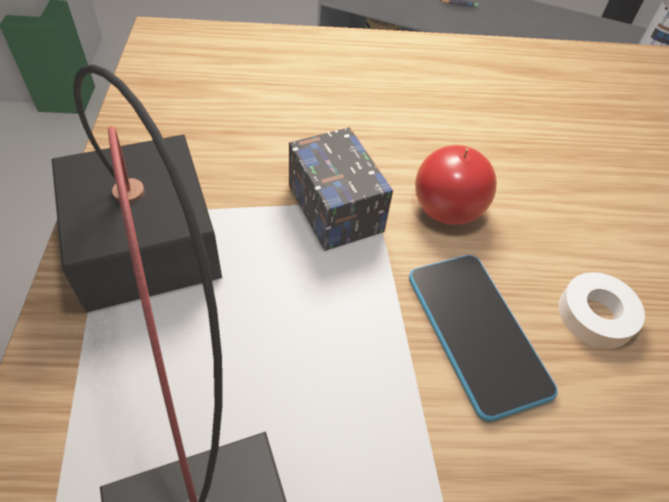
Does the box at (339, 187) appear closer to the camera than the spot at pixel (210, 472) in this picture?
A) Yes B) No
B) No
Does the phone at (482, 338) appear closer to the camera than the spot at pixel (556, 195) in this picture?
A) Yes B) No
A) Yes
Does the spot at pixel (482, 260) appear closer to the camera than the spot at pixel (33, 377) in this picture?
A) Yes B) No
B) No
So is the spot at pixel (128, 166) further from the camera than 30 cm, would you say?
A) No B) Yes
B) Yes
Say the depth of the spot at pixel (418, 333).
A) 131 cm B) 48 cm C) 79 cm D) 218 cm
B) 48 cm
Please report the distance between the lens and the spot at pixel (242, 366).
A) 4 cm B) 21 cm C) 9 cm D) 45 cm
D) 45 cm
